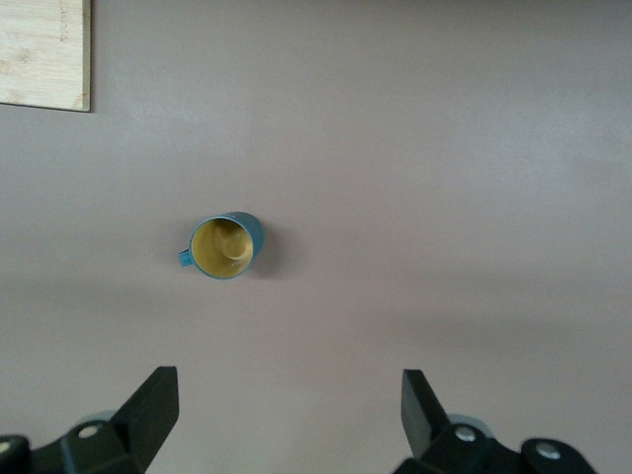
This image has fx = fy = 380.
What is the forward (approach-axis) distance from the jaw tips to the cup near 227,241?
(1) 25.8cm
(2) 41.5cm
2
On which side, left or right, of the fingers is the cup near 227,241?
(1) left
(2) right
1
